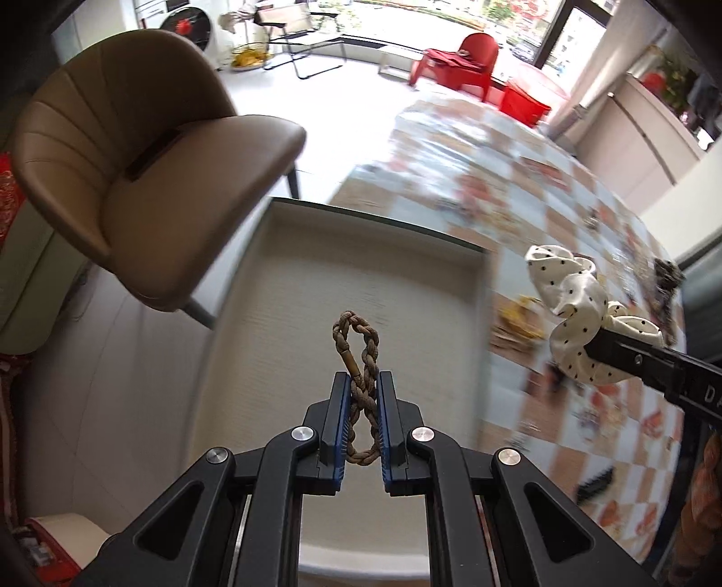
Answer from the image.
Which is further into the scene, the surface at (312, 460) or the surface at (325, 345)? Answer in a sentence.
The farther one is the surface at (325, 345).

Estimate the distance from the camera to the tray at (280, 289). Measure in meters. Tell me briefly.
Depth: 0.235m.

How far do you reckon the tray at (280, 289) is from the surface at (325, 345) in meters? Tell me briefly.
About 0.063m, straight-line.

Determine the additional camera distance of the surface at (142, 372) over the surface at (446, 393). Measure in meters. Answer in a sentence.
The surface at (142, 372) sits 0.462m further back.

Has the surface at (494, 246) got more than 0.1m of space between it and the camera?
Yep

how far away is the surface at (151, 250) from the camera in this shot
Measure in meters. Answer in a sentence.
The depth is 0.365m.

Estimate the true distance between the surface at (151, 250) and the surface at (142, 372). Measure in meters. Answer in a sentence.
My estimate is 0.573m.

